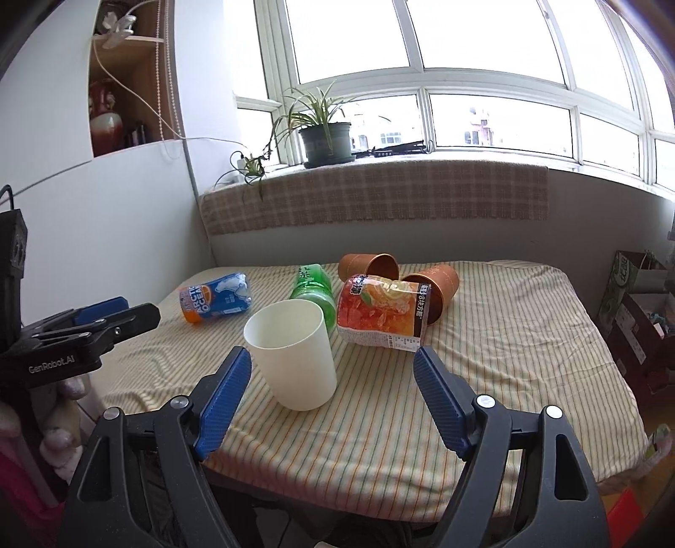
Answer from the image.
Input: Estimate the camera's range to the spot at pixel (513,128). Report lengths in inches.
Output: 35.2 in
Input: Looking at this photo, what's the depth of the spot at pixel (266,281)? Report lengths in inches.
Output: 20.3 in
Input: Less than 15 in from the camera: is that where the spot at pixel (406,216) is? (Y/N)
Output: N
Input: Looking at this photo, what's the depth of the spot at pixel (446,91)? Report lengths in inches.
Output: 35.7 in
Input: between the spot at pixel (255,329) and the spot at pixel (142,302) which is further from camera
Output: the spot at pixel (142,302)
